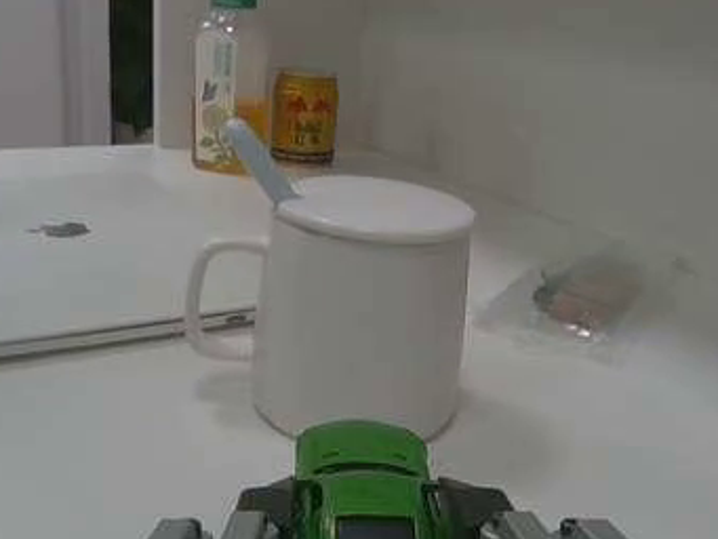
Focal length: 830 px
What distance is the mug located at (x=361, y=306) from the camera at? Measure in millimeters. 317 millimetres
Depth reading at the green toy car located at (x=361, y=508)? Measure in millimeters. 184 millimetres
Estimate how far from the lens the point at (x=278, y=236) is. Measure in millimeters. 328 millimetres
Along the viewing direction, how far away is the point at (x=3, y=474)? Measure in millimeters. 296 millimetres
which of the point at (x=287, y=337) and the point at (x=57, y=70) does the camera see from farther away the point at (x=57, y=70)
